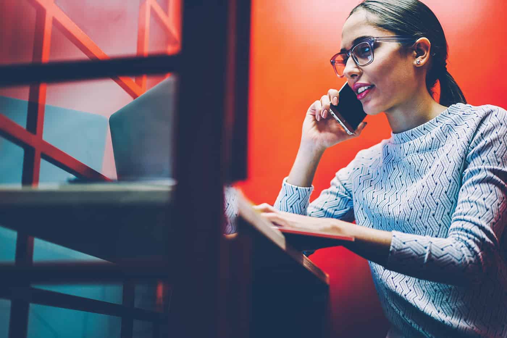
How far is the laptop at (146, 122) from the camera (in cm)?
117.8
